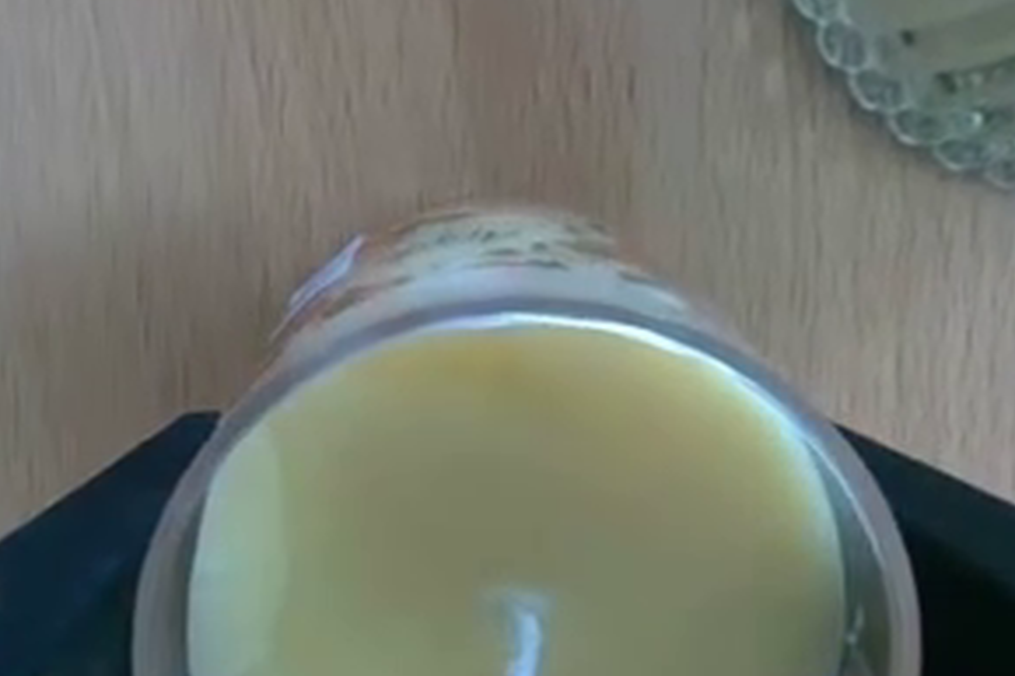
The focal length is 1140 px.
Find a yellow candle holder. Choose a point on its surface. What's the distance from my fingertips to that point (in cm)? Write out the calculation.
Where the fingertips would meet: at (521, 471), depth ≈ 10.9 cm
Yellow candle holder: at (516, 576), depth ≈ 8.0 cm
Forward = object depth − fingertip depth = 8.0 − 10.9 = -2.9 cm
Right of the fingertips ≈ -0.3 cm
Down from the fingertips ≈ 0.2 cm
Straight-line distance = √(forward² + right² + down²) = √((-2.9)² + (-0.3)² + 0.2²) = 2.9 cm
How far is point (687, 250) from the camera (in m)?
0.118
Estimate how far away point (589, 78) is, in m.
0.114
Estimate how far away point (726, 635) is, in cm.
8.1
